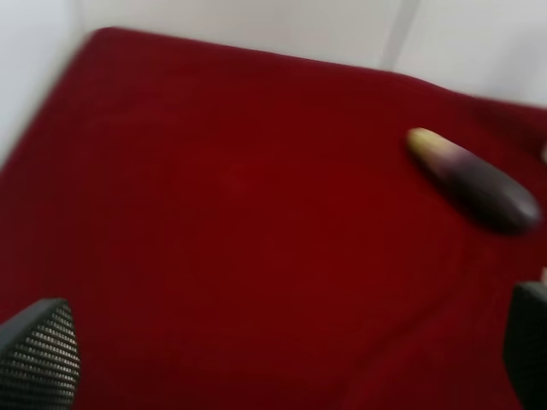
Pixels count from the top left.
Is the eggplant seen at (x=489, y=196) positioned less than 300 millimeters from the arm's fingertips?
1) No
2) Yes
1
